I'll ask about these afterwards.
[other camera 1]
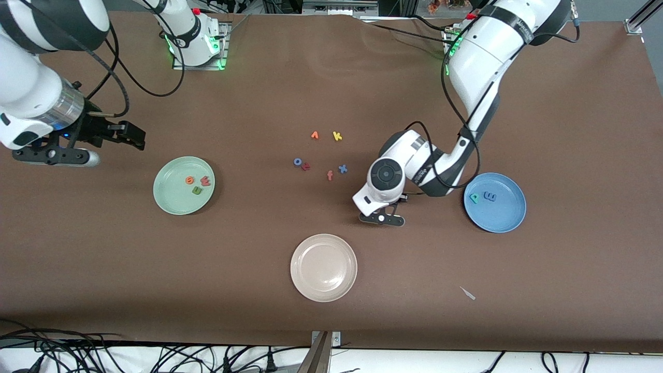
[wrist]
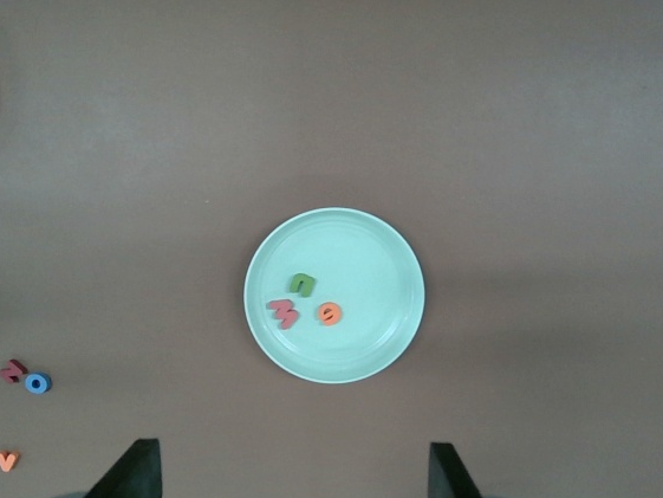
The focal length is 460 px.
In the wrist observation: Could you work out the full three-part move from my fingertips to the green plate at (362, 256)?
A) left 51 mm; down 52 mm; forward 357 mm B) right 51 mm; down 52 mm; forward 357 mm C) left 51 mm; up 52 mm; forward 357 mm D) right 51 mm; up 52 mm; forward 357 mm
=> D) right 51 mm; up 52 mm; forward 357 mm
